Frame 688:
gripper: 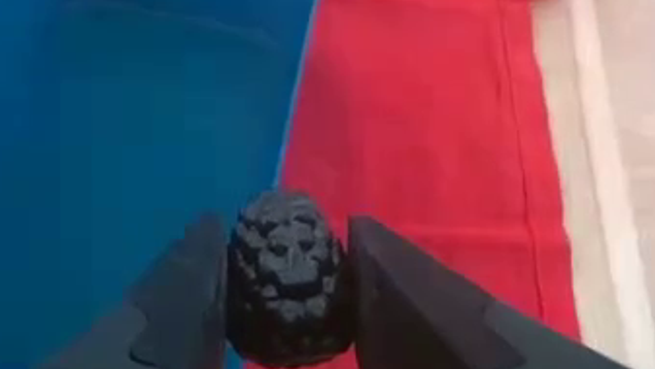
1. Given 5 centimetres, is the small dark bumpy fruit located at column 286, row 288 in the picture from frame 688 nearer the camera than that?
no
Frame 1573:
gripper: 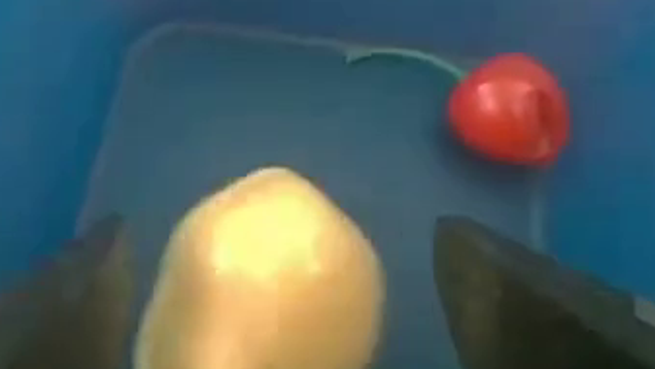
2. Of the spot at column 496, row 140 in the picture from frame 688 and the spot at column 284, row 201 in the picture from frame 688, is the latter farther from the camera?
no
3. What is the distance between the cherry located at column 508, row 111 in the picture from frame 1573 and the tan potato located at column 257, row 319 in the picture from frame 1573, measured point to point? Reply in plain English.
About 7.8 centimetres.
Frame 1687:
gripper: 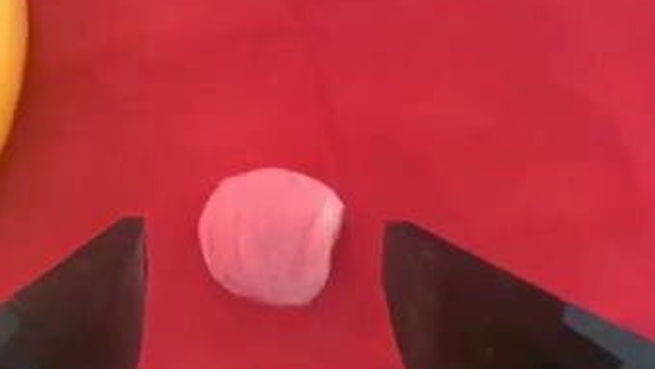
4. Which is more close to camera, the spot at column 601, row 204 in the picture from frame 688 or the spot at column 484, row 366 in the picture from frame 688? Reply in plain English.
The spot at column 484, row 366 in the picture from frame 688 is the nearer one.
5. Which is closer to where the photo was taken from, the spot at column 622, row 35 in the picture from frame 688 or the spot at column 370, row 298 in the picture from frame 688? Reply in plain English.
It's the spot at column 370, row 298 in the picture from frame 688.
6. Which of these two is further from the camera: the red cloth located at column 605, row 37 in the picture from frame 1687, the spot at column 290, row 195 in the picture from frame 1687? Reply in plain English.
The red cloth located at column 605, row 37 in the picture from frame 1687, by depth.
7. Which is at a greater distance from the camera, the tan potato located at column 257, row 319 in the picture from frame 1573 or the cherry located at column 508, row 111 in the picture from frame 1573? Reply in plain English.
Looks like the cherry.
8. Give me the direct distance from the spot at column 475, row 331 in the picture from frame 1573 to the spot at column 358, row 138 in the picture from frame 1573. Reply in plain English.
Looks like 7.6 centimetres.
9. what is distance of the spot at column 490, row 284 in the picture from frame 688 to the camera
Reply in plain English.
About 27.3 centimetres.
